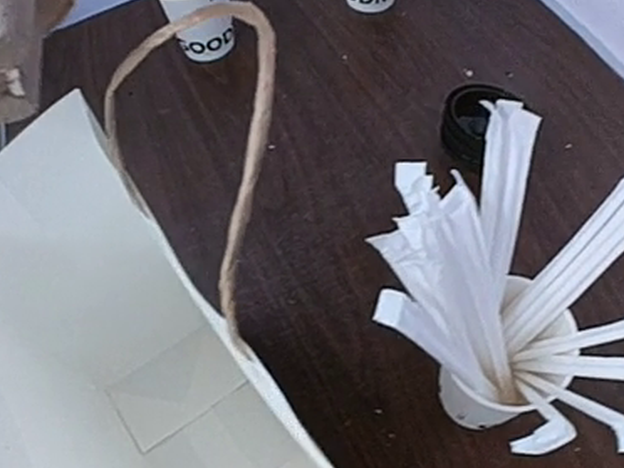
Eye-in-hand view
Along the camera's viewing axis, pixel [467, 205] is 260 millimetres out.
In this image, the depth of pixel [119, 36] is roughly 698 millimetres.
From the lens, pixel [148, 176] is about 562 millimetres away.
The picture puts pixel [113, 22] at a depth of 718 millimetres.
